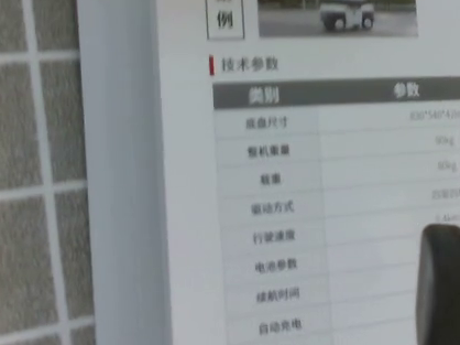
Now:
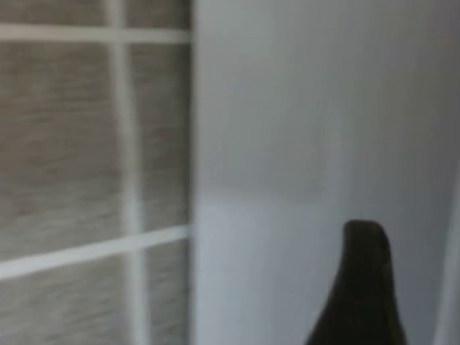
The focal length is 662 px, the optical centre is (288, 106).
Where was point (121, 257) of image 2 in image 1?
[39, 197]
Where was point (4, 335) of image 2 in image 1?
out of view
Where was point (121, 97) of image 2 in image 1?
[34, 97]
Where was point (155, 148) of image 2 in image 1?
[61, 128]
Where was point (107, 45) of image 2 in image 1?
[23, 66]
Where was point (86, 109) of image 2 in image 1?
[9, 106]
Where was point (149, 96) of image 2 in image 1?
[55, 96]
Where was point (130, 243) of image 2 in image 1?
[44, 188]
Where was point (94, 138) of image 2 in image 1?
[15, 123]
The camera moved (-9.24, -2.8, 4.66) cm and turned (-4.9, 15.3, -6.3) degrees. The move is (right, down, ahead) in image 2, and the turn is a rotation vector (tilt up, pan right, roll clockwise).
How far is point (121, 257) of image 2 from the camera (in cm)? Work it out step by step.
In image 1: (39, 197)
Lens distortion: small
Without the rotation = (39, 197) rotated by (4.9, -15.3, 6.3) degrees = (-196, 107)
Parallax in x = -196 - 121 = -317 px
Pixels from centre = -196 - 288 = -484 px
Depth = (focal length × move right - pixels from centre × move ahead) / parallax = (662 × (-9.24) - (-484) × 4.66) / (-317) = (-6116.88 - (-2255.44)) / (-317) = -3861.44 / (-317) = 12.2 cm
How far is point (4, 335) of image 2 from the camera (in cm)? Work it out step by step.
In image 1: out of view, so can't triangulate
Depth by eye ≈ 10.9 cm
